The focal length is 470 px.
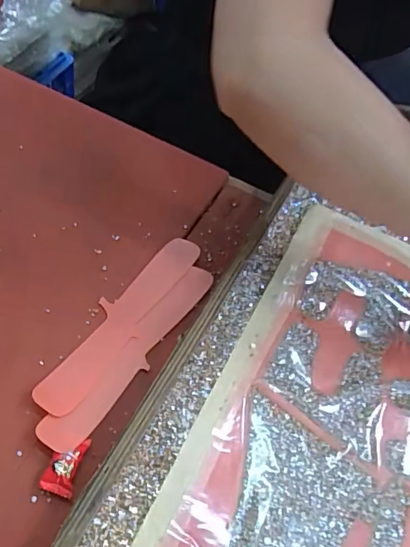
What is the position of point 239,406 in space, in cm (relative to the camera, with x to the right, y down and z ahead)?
(2.6, 11.6, 40.0)

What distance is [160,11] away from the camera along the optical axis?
756 mm

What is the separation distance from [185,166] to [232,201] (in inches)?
2.93

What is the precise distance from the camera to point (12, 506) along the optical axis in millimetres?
322

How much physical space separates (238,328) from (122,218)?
18.2cm

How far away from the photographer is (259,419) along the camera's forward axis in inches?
15.72

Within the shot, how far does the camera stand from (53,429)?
13.92 inches

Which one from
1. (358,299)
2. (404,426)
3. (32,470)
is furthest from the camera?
(358,299)

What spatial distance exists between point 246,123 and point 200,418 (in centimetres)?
23.3

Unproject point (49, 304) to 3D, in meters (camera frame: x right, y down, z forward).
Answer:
(-0.154, 0.032, 0.434)

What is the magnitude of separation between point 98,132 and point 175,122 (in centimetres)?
18.3

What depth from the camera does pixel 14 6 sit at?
1019 mm

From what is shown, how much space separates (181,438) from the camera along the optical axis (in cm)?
36.5

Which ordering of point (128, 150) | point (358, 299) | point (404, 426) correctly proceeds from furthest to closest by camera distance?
1. point (128, 150)
2. point (358, 299)
3. point (404, 426)

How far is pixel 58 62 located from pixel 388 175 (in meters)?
1.074

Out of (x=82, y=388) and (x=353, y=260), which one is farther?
(x=353, y=260)

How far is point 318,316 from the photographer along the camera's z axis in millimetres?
473

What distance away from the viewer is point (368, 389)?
17.30 inches

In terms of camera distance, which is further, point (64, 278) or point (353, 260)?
point (353, 260)

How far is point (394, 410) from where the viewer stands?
0.433m

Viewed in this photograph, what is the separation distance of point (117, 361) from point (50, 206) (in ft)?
0.674

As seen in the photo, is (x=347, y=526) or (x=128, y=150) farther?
(x=128, y=150)

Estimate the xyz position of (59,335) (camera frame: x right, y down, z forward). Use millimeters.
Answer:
(-138, 61, 416)
